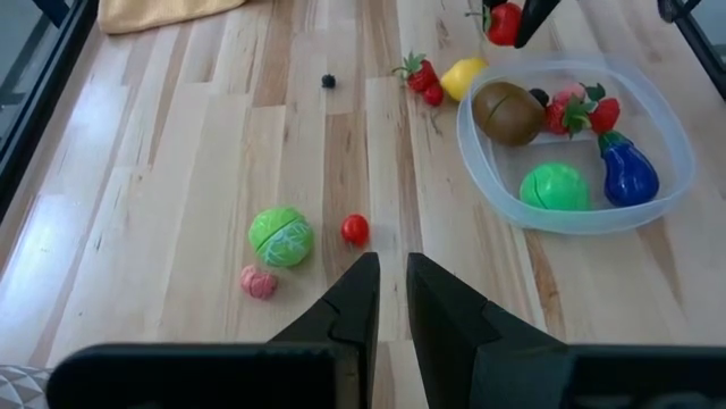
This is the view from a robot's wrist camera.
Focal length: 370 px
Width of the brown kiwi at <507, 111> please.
In reality, the brown kiwi at <507, 111> is 7.0 centimeters wide.

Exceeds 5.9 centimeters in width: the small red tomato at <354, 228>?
No

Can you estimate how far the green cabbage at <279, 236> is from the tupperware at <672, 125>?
The real-world distance between the tupperware at <672, 125> and the green cabbage at <279, 236> is approximately 38.3 centimeters.

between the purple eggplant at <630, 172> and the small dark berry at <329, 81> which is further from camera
Of the purple eggplant at <630, 172> and the small dark berry at <329, 81>, the more remote from the camera is the small dark berry.

